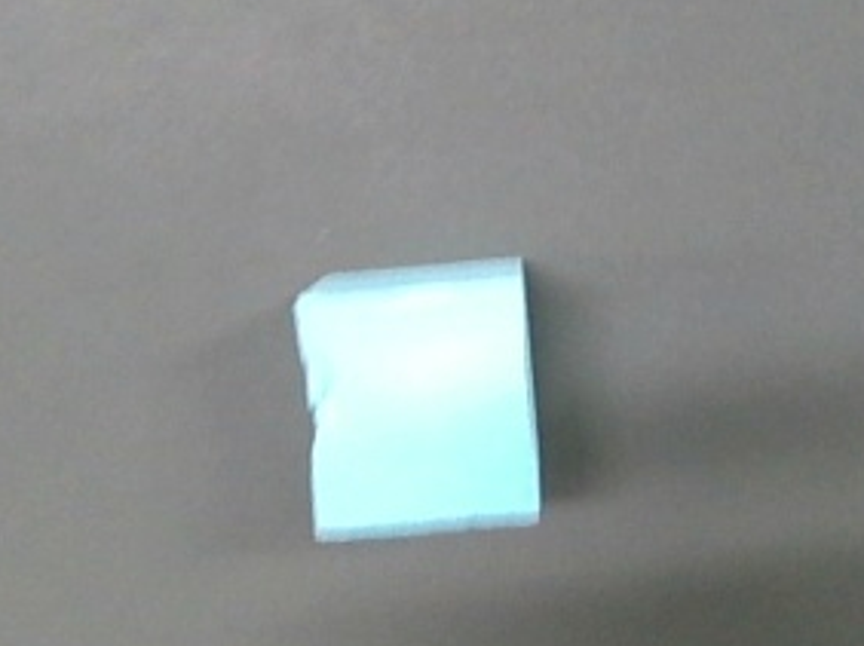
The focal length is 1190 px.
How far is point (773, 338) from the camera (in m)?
0.345
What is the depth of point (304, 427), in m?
0.352
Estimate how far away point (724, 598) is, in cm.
35.7
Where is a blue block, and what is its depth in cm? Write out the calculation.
Position in the image: (418, 353)
Endpoints: (311, 408), (531, 390)
Size in the image = sqrt((531 - 311)^2 + (408 - 390)^2) = 221 px
Actual size ≈ 5.2 cm
Distance from the camera = focal length * actual size / size in the image = 1190 * 5.2 / 221 = 28.0 cm
